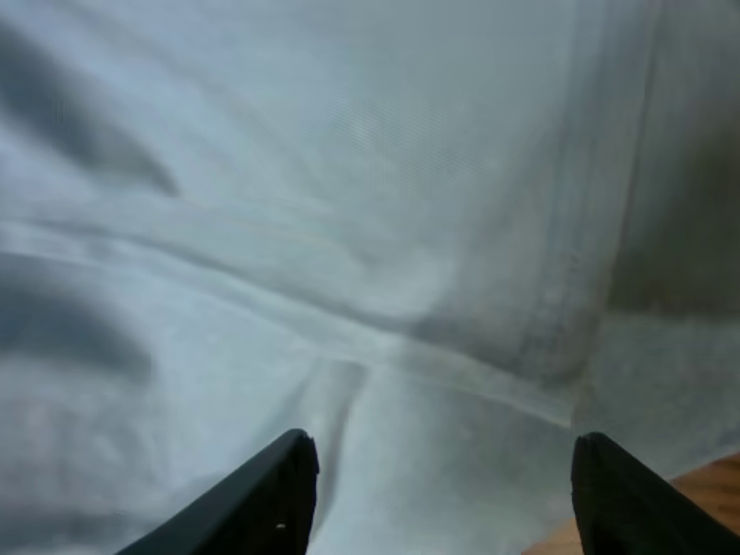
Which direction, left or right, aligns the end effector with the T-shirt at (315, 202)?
Left
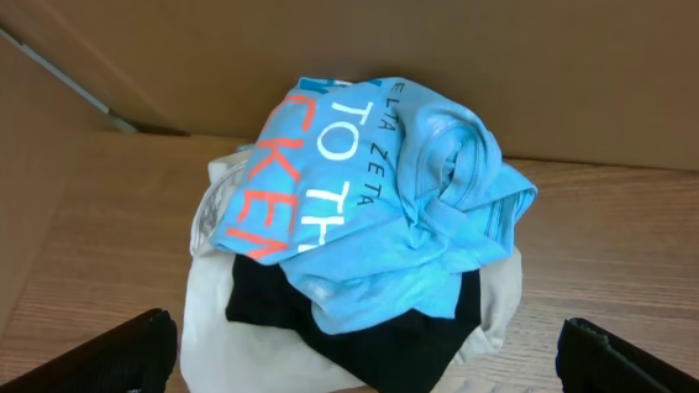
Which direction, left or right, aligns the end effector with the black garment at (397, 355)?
Right
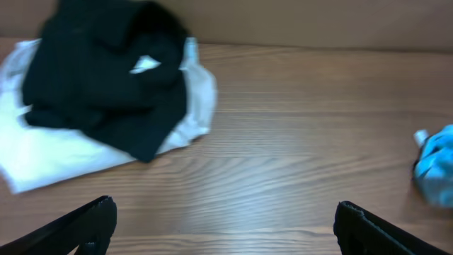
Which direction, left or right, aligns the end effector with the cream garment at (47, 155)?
Left
